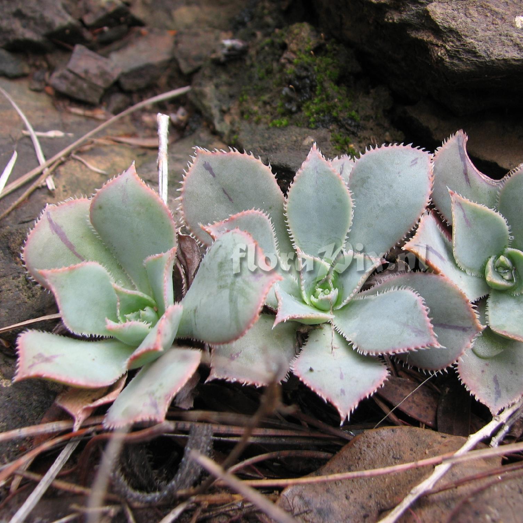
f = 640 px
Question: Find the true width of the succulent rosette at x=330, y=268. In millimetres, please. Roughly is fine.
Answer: 79 millimeters.

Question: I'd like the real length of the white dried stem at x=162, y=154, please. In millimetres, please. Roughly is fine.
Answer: 27 millimeters.

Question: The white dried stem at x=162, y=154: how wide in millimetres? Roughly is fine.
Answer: 3 millimeters.

